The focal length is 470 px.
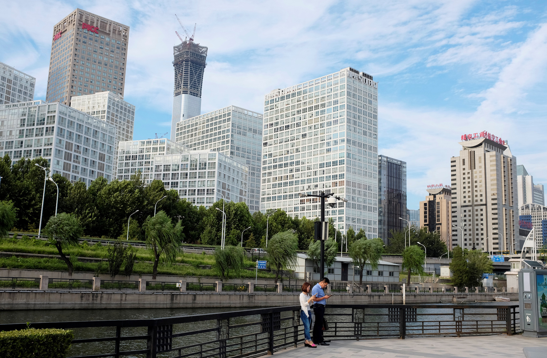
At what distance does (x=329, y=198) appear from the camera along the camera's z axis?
74.0 feet

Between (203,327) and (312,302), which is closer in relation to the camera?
(312,302)

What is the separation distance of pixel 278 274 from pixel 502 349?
188ft

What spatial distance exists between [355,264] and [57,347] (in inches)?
2829

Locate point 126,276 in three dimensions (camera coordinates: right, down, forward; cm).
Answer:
(-1679, 1109, 5328)

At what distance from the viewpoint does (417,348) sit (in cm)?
1453

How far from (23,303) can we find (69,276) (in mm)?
13801

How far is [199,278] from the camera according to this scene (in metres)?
59.0

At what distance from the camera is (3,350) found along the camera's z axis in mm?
7301

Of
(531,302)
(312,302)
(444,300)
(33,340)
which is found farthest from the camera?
(444,300)

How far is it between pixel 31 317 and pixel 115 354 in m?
27.7

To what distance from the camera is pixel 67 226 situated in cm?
5138

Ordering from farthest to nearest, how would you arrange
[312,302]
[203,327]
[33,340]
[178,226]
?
[178,226] → [203,327] → [312,302] → [33,340]

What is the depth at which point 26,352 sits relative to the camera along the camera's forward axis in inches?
294

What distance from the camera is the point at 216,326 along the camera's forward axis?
1126 centimetres

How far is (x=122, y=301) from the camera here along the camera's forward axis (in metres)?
42.4

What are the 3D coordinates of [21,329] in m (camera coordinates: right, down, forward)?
(-4.21, 2.51, 7.80)

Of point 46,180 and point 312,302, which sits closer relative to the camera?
point 312,302

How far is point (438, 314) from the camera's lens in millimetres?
18609

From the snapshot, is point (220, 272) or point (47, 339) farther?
point (220, 272)

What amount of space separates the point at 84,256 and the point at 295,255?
90.5ft

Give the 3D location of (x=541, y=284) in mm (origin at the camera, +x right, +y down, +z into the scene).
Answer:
(10992, 4315, 19203)

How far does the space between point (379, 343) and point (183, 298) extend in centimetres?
3357
